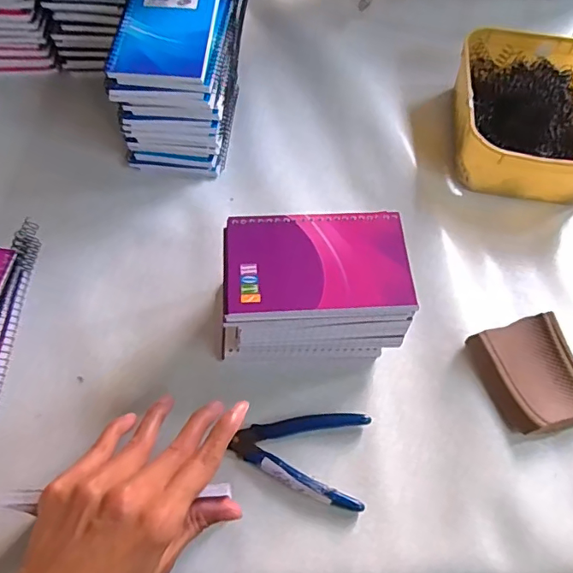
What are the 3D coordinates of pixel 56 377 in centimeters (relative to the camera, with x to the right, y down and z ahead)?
(-18.6, 7.3, 41.0)

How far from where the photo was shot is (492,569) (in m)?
0.353

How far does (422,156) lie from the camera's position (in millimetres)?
527

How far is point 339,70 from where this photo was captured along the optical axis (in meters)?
0.619

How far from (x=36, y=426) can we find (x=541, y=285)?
1.499 ft

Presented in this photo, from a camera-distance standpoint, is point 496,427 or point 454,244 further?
point 454,244

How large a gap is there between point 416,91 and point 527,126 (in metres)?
0.137

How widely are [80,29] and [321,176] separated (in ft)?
1.063

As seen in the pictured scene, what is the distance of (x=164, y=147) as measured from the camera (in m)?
0.503

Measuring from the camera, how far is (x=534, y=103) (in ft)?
1.660

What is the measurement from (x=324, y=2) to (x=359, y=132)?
0.249 m

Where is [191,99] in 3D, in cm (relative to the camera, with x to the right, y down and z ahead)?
(-8.5, -16.7, 44.4)

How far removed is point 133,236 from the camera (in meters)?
0.482

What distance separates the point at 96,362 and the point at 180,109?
23.7cm

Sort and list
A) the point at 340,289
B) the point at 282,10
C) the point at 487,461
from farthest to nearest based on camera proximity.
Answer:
1. the point at 282,10
2. the point at 487,461
3. the point at 340,289

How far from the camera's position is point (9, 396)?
40.1cm

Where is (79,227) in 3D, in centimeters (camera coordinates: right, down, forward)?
(-20.1, -5.8, 49.1)

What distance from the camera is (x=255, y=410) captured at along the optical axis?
396 mm

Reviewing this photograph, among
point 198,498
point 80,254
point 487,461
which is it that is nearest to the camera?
point 198,498

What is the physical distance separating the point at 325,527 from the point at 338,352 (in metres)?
0.131

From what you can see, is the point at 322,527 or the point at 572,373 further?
the point at 572,373

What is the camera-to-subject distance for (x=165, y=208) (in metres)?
0.500
